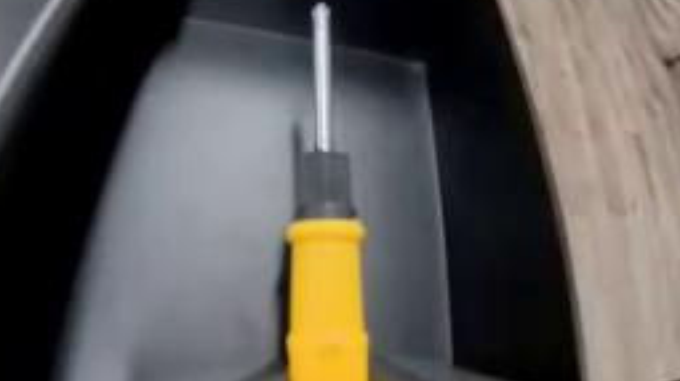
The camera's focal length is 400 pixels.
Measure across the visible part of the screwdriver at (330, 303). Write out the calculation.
True size ~ 2.2 cm
Edge pixels: (286, 303), (363, 303)
Apparent size = 363 - 286 = 77 px
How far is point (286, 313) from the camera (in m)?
0.120
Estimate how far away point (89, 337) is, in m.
0.102
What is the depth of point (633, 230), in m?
1.162
